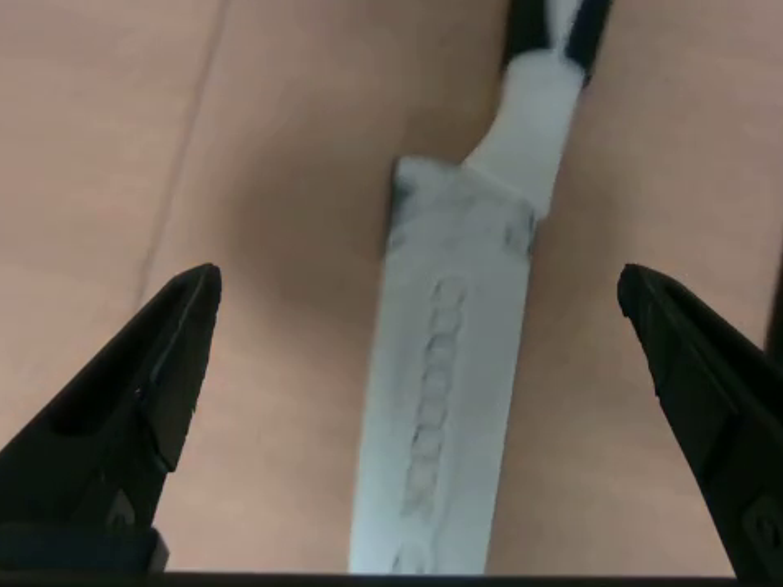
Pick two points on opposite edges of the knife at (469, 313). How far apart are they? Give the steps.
Real size ~ 4.9 cm
Edges: (380, 296), (521, 324)
Apparent size = sqrt((521 - 380)**2 + (324 - 296)**2) = 144 px
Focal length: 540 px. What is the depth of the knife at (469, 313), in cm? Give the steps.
Distance from the camera = focal length * real size / apparent size = 540 * 4.9 / 144 = 18.4 cm
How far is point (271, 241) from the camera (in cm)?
19.9
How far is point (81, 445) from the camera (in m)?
0.074
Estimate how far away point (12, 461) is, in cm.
7.2
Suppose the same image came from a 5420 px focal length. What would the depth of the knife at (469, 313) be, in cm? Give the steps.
Distance from the camera = focal length * real size / apparent size = 5420 * 4.9 / 144 = 184.4 cm
